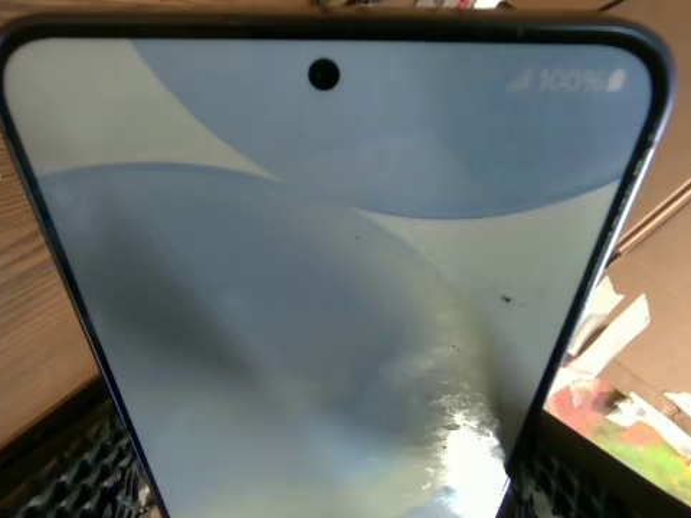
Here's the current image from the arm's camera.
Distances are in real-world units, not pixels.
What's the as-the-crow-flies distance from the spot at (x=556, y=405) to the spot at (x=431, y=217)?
1151 mm.
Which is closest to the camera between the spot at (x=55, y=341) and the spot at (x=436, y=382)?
The spot at (x=436, y=382).
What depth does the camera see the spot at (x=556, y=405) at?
1061 mm.
